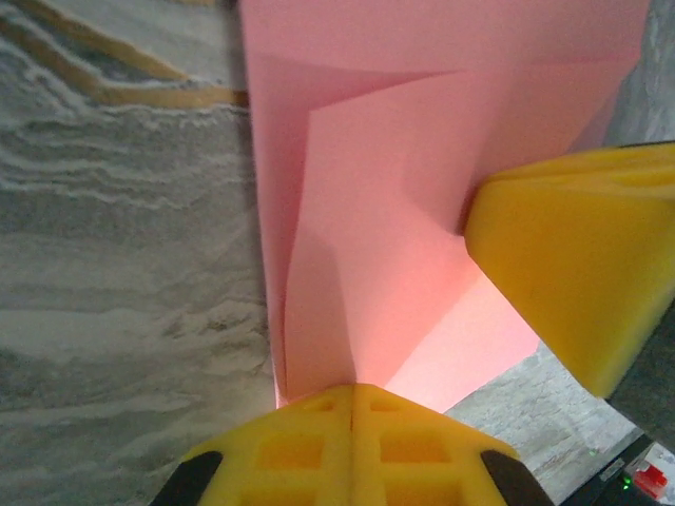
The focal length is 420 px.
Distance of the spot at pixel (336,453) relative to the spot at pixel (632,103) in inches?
4.5 in
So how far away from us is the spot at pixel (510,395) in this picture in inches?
6.0 in
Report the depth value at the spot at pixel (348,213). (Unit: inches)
2.7 in
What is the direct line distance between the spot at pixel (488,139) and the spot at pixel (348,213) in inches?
1.3 in
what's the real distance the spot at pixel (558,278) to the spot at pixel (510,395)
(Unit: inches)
3.9 in
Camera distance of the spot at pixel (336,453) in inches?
2.4 in
